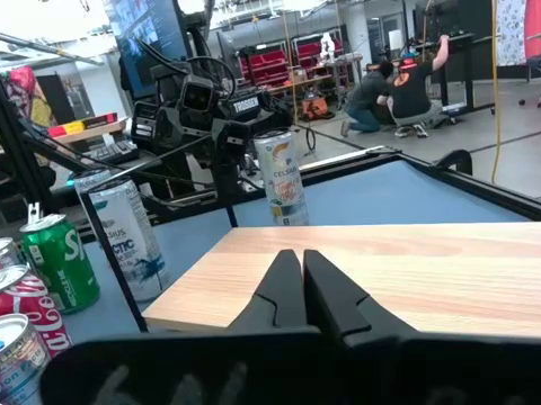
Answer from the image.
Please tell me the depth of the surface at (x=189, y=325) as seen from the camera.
Roughly 32.4 cm
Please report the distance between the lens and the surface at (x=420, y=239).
Roughly 37.5 cm
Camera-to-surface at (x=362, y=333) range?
Roughly 6.2 cm
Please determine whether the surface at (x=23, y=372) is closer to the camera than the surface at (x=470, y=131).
Yes
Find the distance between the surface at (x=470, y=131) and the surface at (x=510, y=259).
Roughly 364.0 cm
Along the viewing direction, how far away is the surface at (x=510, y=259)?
Roughly 30.9 cm
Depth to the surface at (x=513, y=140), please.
Roughly 303.4 cm
